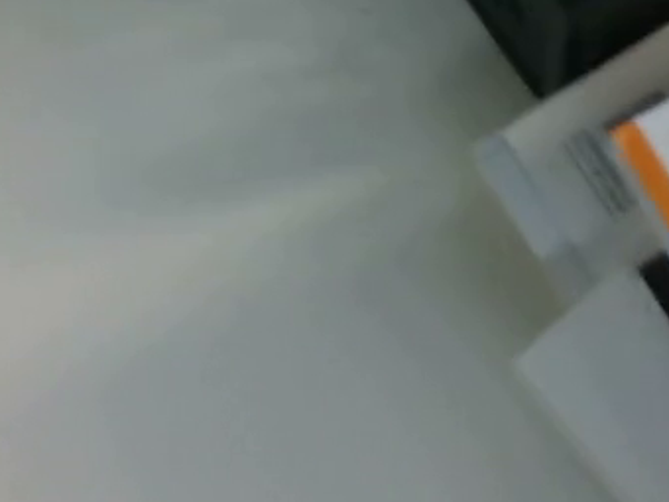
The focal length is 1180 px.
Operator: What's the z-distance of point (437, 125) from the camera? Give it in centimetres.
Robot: 41.4 cm.
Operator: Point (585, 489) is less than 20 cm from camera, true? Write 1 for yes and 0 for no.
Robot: 0
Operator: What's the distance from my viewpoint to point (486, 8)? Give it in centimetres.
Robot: 40.0 cm.
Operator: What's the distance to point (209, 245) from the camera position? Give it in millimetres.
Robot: 414 mm.
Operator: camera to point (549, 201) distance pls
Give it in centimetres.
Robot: 34.2 cm.
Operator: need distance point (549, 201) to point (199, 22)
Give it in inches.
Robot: 6.4 in.
